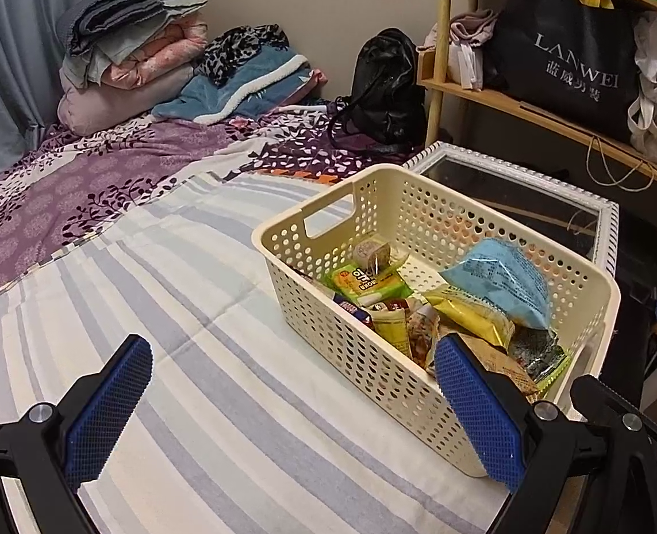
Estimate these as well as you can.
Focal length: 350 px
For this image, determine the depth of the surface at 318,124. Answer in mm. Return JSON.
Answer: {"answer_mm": 1005}
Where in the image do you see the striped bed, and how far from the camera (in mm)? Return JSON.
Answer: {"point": [190, 380], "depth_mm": 302}
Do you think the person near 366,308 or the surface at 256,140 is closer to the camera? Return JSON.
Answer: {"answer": null}
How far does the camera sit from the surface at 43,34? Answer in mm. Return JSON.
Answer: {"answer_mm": 857}
